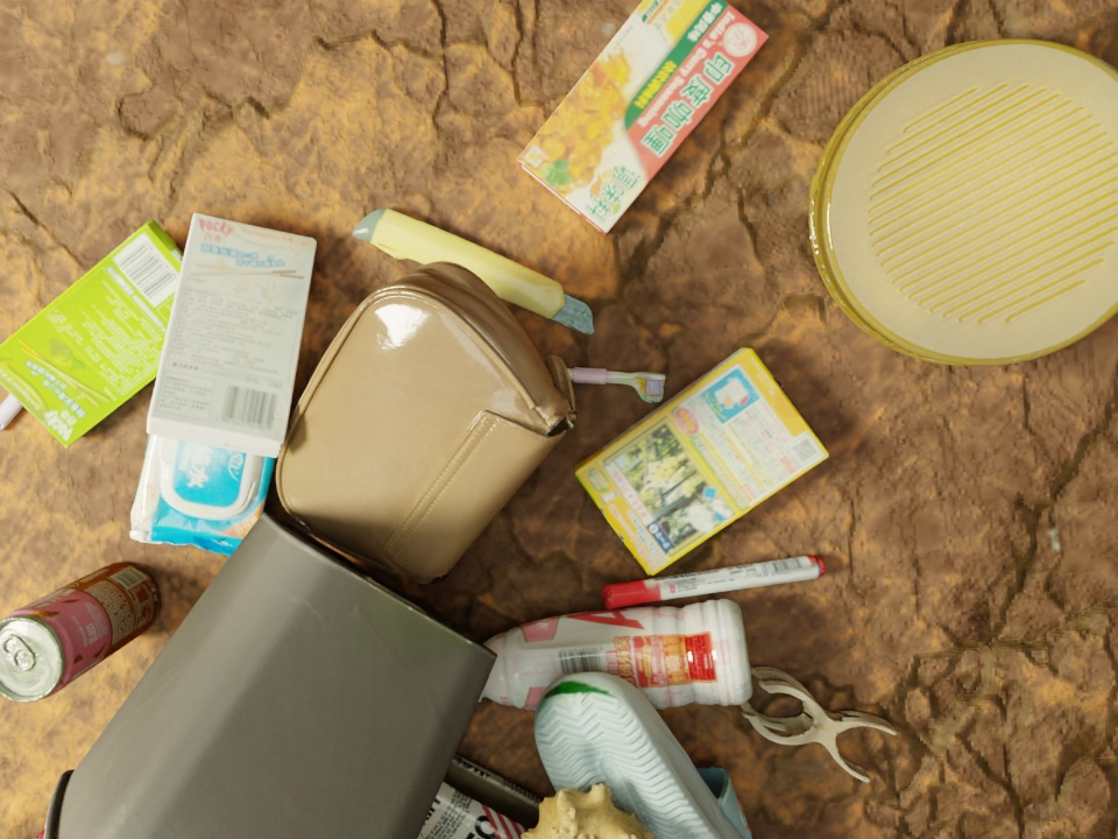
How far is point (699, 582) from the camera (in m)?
0.69
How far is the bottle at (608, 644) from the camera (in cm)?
70.9
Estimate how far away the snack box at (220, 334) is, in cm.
69.4
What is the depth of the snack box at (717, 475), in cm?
70.1
